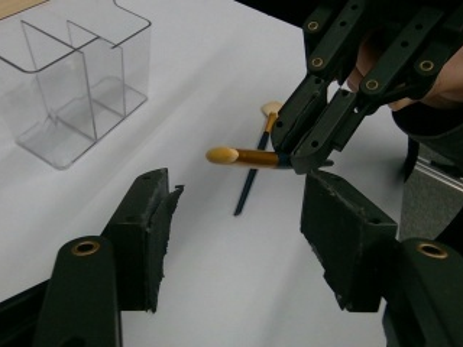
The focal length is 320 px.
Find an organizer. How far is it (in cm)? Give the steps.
Position in the image: (93, 87)
Endpoints: (0, 108), (150, 39)
Span in pixels = √((150 − 0)² + (108 − 39)²) = 165 px
Real span ≈ 13.6 cm
Depth = focal length × real span / span in pixels = 320 × 13.6 / 165 = 26.4 cm
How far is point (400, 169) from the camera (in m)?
0.349
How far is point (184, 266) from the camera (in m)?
0.244
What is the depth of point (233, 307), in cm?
23.3
